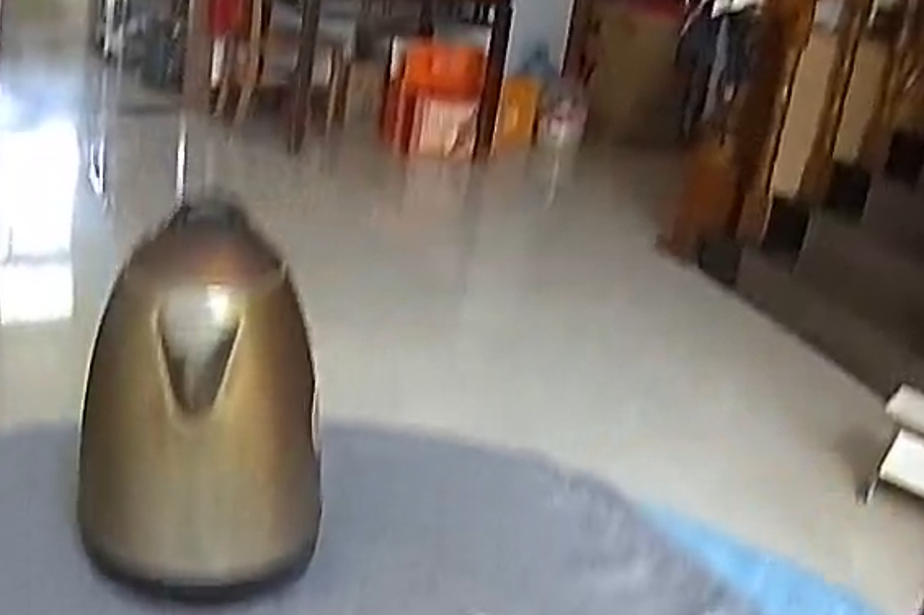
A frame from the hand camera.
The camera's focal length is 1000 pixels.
Question: Where in the image can you see the bronze electric kettle? Write absent for anything that's not in the picture.
Answer: (199, 431)

